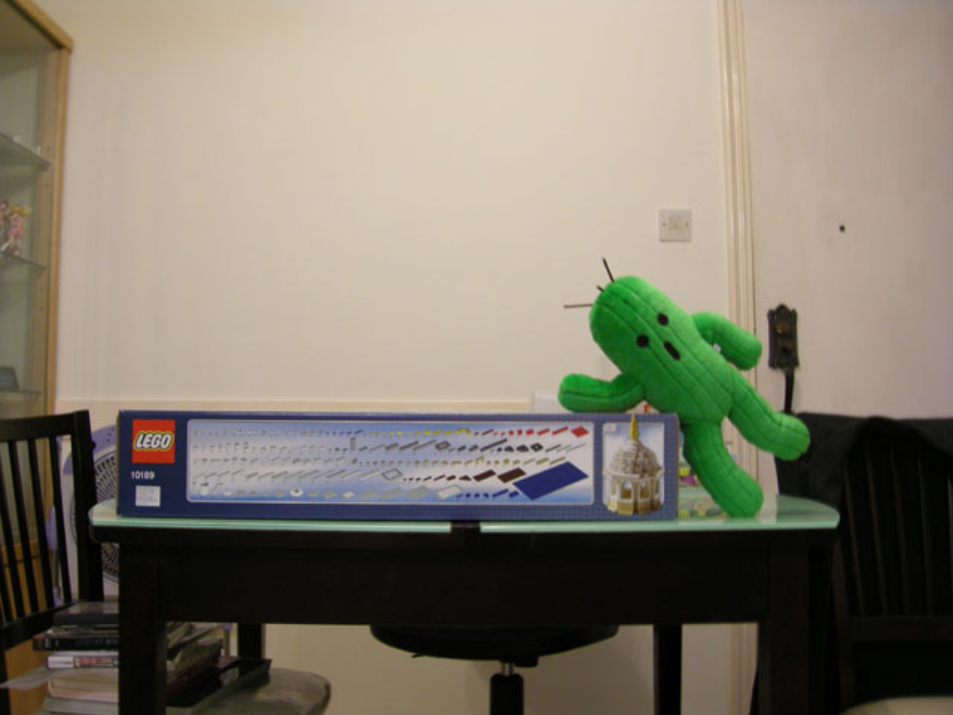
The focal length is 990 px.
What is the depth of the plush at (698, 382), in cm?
107.5
